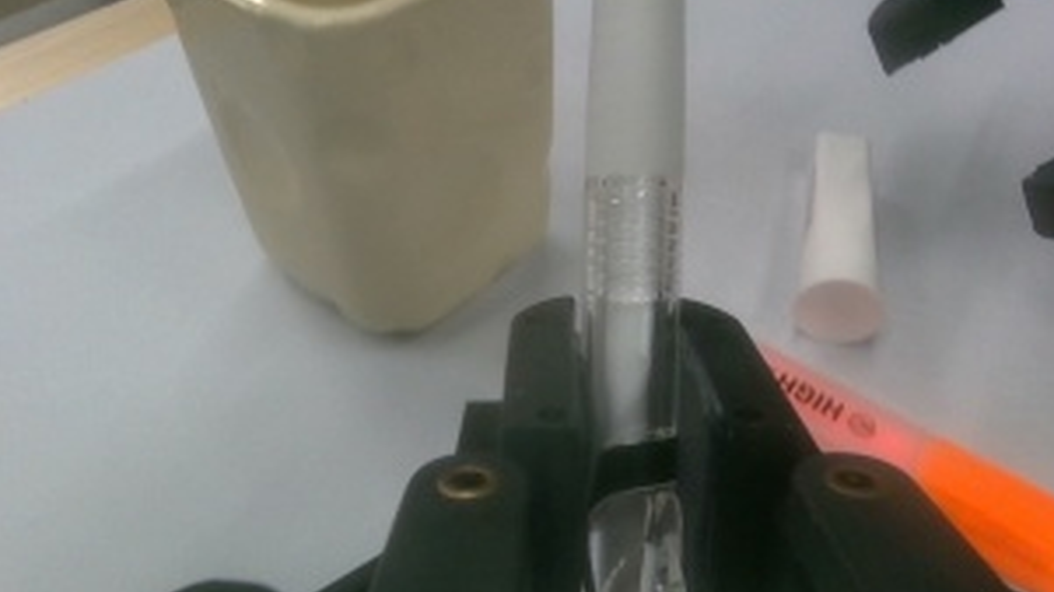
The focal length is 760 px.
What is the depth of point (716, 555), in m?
0.08
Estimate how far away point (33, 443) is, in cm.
21.5
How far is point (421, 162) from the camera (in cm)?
19.2
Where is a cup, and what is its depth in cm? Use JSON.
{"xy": [358, 12], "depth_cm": 15.9}
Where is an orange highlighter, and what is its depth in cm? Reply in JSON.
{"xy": [1027, 534], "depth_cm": 18.1}
